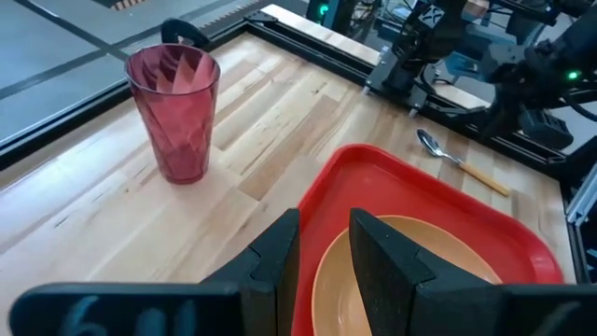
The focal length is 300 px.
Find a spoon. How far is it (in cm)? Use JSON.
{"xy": [425, 139], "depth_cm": 56.6}
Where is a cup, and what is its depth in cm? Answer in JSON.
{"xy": [173, 71], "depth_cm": 34.1}
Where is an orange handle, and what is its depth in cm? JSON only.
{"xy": [476, 173], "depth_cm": 54.6}
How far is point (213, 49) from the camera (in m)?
0.62
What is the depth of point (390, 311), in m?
0.07
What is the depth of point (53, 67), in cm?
165.2
